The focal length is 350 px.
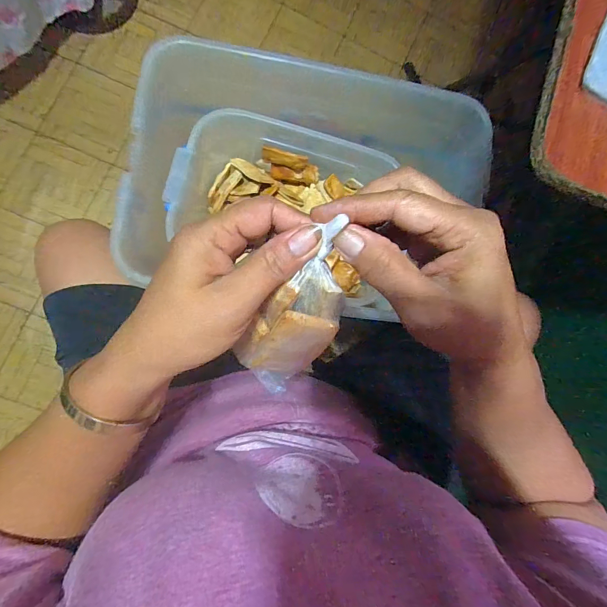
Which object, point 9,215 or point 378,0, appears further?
point 378,0

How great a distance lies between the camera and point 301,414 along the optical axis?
34.3 centimetres

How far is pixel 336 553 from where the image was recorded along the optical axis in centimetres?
19.3

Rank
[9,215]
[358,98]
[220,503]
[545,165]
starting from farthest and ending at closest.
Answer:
[9,215] > [358,98] > [545,165] > [220,503]

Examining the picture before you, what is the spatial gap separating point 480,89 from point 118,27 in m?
0.994

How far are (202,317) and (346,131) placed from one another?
1.738 feet

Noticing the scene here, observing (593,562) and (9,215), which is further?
(9,215)

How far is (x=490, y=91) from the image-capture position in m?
0.713

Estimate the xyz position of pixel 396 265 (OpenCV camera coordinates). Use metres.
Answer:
(0.046, -0.019, 0.173)

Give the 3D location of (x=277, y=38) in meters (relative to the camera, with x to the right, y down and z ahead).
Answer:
(-0.077, -0.791, 1.038)

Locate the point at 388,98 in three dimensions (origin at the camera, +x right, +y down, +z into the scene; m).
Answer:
(0.133, -0.322, 0.547)

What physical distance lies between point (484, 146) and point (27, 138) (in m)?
1.090

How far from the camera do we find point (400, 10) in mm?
1159

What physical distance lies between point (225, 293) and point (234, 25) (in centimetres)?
120.8

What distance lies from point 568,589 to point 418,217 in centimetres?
22.8

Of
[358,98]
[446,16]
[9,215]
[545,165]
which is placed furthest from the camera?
[446,16]

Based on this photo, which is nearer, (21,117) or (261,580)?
(261,580)

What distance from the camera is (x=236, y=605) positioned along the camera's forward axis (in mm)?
161

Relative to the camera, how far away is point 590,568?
20.9 cm

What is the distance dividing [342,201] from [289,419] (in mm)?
227

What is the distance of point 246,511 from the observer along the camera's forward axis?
19.9cm

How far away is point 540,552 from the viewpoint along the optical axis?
0.226 meters

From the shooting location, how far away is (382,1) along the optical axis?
1170 millimetres
